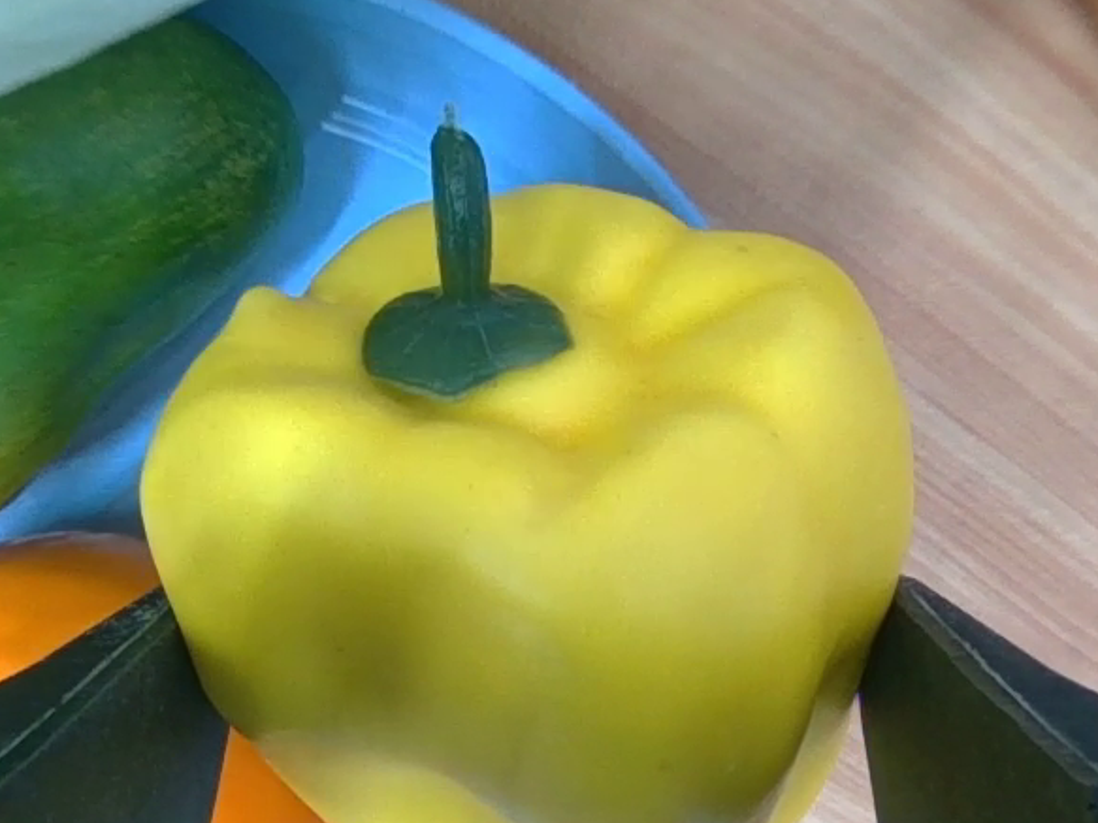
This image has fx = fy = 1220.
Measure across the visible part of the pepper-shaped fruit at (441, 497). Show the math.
Actual size ≈ 7.5 cm
Edge pixels: (178, 388), (861, 673)
Size in the image = √((861 − 178)² + (673 − 388)²) = 740 px
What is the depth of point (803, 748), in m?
0.124
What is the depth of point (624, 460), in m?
0.106
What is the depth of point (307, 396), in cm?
11.3
